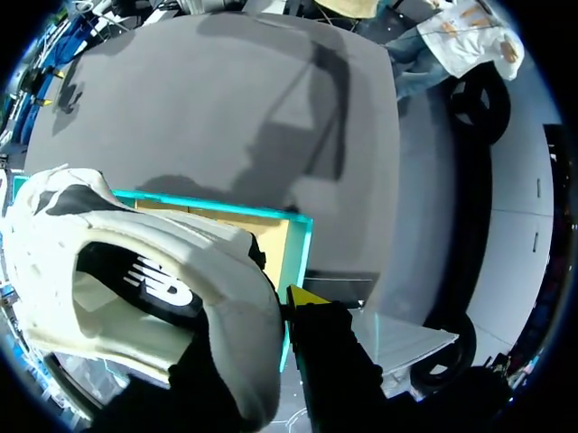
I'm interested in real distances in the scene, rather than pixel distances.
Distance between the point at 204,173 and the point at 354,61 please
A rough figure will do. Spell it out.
fifty-two centimetres
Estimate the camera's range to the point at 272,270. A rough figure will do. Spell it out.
forty centimetres
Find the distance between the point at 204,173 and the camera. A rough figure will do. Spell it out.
thirty-seven centimetres
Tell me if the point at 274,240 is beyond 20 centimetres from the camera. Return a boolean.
true
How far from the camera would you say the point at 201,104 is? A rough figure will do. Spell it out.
thirty-five centimetres
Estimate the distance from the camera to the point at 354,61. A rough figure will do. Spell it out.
thirty-nine centimetres
